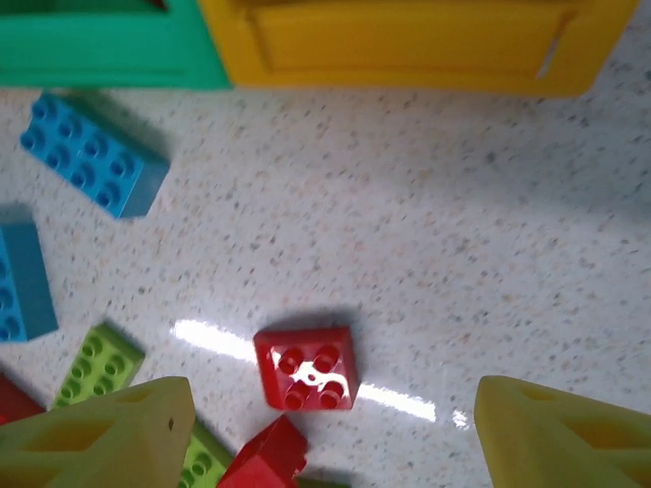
Carrying the orange-yellow container at x=407, y=46 to the small square red lego at x=303, y=366 means a horizontal move to the left in the frame.
Vertical direction in the photo, the small square red lego at x=303, y=366 to the orange-yellow container at x=407, y=46: up.
